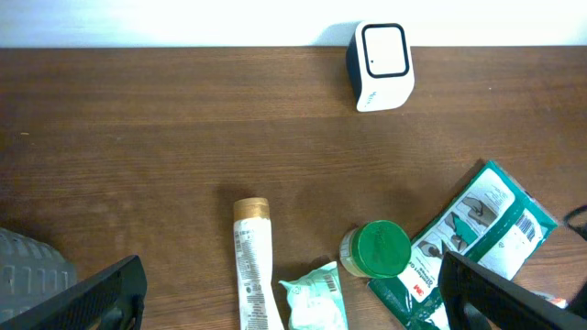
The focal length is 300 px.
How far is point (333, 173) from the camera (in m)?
0.465
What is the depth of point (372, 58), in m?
0.459
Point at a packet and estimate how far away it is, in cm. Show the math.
Pixel: (315, 292)
Endpoints: (290, 305), (341, 295)
Size in the image = √((341 − 290)² + (305 − 295)²) = 52 px
True size ≈ 6.5 cm
Distance = focal length × true size / size in the image = 300 × 6.5 / 52 = 37.5 cm
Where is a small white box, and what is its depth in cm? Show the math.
Pixel: (380, 67)
Endpoints: (373, 22), (386, 108)
Size in the image = √((386 − 373)² + (108 − 22)²) = 87 px
True size ≈ 13.7 cm
Distance = focal length × true size / size in the image = 300 × 13.7 / 87 = 47.2 cm
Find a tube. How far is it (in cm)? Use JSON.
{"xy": [260, 314], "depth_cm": 35.0}
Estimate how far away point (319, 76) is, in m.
0.527
